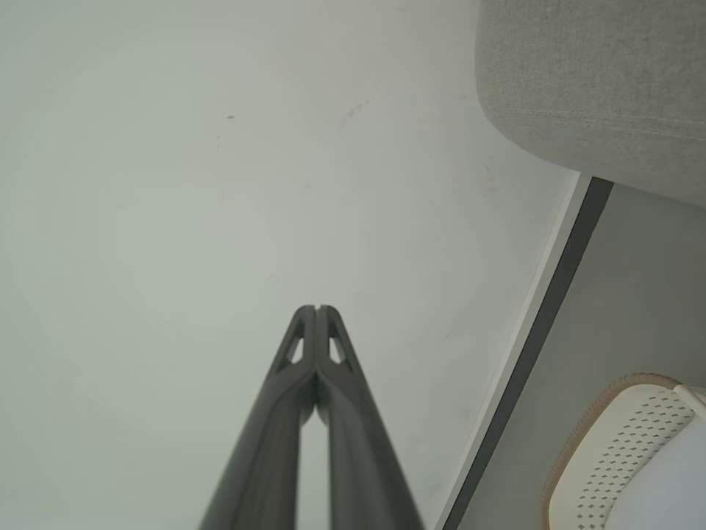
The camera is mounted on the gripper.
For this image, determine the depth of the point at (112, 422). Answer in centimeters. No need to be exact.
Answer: 66 centimeters
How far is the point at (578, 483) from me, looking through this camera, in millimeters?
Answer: 439 millimeters
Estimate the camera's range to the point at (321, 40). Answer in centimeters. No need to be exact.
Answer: 48 centimeters
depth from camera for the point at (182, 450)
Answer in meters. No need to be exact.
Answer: 0.71 meters
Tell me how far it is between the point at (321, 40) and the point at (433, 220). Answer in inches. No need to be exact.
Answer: 12 inches
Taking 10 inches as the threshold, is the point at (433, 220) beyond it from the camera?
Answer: Yes
